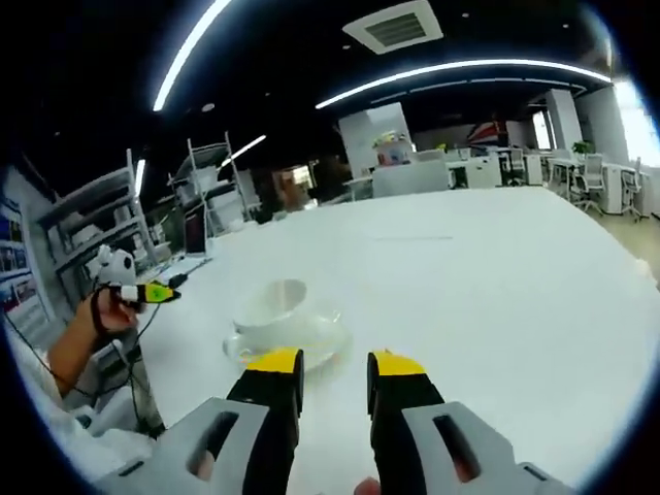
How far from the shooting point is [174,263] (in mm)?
1017

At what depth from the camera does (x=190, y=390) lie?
0.648ft

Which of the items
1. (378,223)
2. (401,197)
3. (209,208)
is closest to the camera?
(378,223)

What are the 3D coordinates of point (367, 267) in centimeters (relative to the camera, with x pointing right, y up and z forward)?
(6.4, -3.6, 42.0)

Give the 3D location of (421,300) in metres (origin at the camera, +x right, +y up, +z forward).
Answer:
(0.120, -0.071, 0.280)

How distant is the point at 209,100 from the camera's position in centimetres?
227.7

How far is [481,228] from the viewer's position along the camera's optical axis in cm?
43.3

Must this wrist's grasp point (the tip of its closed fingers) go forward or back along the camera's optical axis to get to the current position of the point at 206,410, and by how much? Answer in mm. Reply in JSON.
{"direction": "back", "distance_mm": 78}

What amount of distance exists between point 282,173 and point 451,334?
6051mm

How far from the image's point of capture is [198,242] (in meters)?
0.886

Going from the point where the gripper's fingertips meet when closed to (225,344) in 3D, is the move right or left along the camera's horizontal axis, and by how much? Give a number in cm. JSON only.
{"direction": "left", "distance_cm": 12.6}

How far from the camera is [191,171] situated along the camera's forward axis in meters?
2.516

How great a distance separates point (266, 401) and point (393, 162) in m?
4.252

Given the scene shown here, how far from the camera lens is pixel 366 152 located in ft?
17.421

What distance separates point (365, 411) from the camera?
15.1 centimetres

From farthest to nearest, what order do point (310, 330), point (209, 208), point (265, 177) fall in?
point (265, 177), point (209, 208), point (310, 330)

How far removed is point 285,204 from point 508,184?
227.16 inches

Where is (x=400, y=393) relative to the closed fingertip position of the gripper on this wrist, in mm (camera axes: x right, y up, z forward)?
(14, 1, -61)

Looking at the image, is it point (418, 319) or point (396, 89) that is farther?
point (396, 89)

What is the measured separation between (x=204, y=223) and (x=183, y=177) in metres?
2.944

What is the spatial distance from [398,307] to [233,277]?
47.6 cm

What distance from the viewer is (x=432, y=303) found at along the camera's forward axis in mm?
265

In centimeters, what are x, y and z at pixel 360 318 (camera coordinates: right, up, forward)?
(3.5, -9.4, 28.4)

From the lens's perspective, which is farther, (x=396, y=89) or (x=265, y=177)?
(x=265, y=177)

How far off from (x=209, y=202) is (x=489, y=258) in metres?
2.899

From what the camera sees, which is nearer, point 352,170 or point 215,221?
point 215,221

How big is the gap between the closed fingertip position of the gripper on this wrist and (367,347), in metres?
0.120
